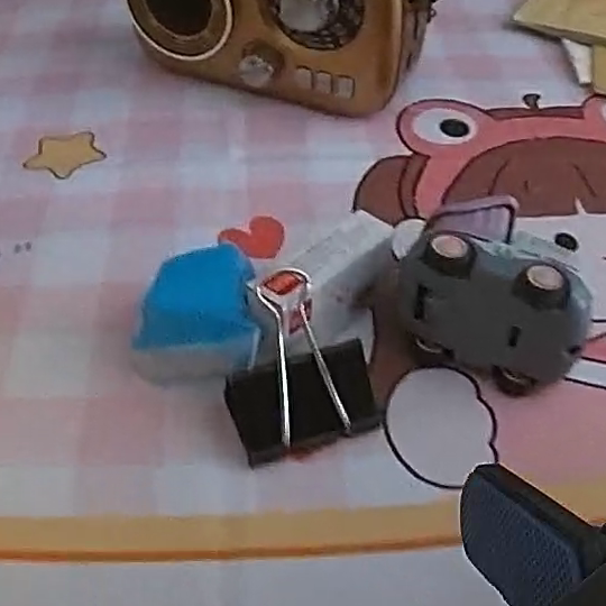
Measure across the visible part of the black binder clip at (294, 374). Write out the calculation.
Physical size ≈ 5.1 cm
Edges: (265, 280), (317, 447)
Apparent size = √((317 − 265)² + (447 − 280)²) = 175 px
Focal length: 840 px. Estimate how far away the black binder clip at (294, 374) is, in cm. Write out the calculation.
Distance = focal length × physical size / apparent size = 840 × 5.1 / 175 = 24.5 cm
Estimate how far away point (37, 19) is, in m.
0.463
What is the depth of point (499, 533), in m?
0.119
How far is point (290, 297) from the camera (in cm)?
24.0
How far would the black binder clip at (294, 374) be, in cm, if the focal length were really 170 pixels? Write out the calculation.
Distance = focal length × physical size / apparent size = 170 × 5.1 / 175 = 5.0 cm
